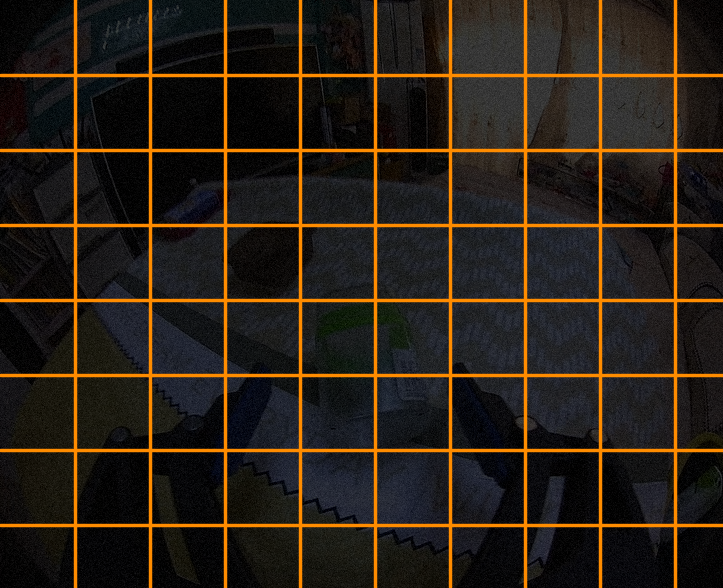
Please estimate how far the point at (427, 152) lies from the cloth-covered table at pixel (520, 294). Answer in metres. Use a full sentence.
Taking depth into account, the point at (427, 152) and the cloth-covered table at pixel (520, 294) are 2.296 m apart.
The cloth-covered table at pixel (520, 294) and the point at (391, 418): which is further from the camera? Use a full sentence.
Comparing how far the cloth-covered table at pixel (520, 294) and the point at (391, 418) are from the camera, the farther is the cloth-covered table at pixel (520, 294).
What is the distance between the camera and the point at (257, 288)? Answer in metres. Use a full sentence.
The point at (257, 288) sits 0.229 m from the camera.
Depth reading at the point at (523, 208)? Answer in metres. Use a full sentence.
The point at (523, 208) lies at roughly 0.252 m from the camera.
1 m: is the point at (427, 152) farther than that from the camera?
yes
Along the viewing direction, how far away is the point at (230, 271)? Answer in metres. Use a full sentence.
The point at (230, 271) lies at roughly 0.252 m from the camera.
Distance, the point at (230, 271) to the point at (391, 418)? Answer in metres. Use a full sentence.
Taking depth into account, the point at (230, 271) and the point at (391, 418) are 0.215 m apart.
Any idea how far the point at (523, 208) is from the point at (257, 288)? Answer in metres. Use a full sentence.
In the real scene, the point at (523, 208) and the point at (257, 288) are separated by 0.280 m, point to point.
